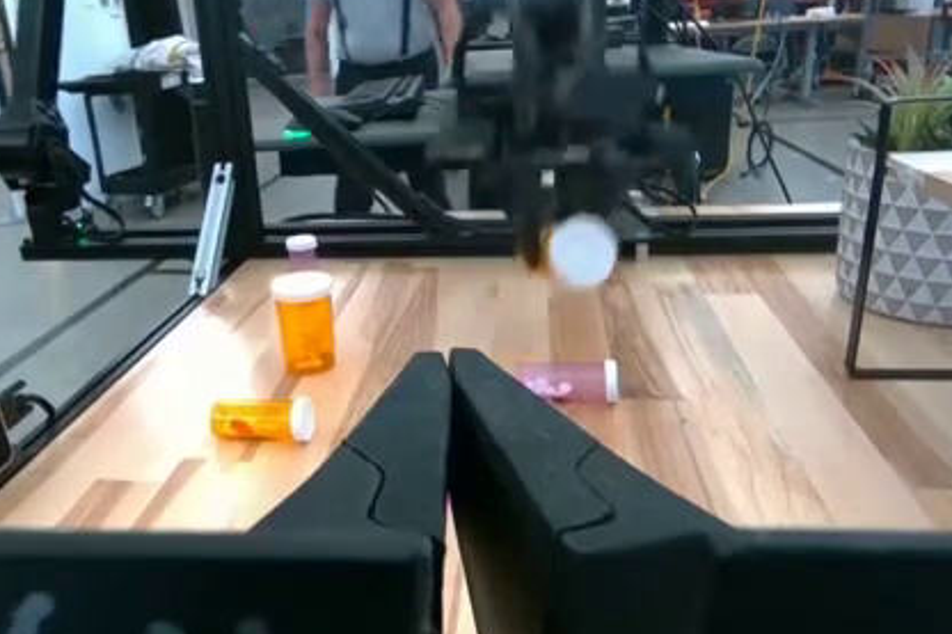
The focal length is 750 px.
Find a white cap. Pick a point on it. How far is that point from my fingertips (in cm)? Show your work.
Where the fingertips would meet: pixel (452, 378), depth ≈ 10.9 cm
White cap: pixel (582, 250), depth ≈ 50.1 cm
Ahead = object depth − fingertip depth = 50.1 − 10.9 = 39.2 cm
Right of the fingertips ≈ 12.5 cm
Down from the fingertips ≈ -1.9 cm
Straight-line distance = √(ahead² + right² + down²) = √(39.2² + 12.5² + (-1.9)²) = 41.2 cm
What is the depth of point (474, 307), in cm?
64.7
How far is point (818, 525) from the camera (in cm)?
35.9
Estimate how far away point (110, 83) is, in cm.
420.4
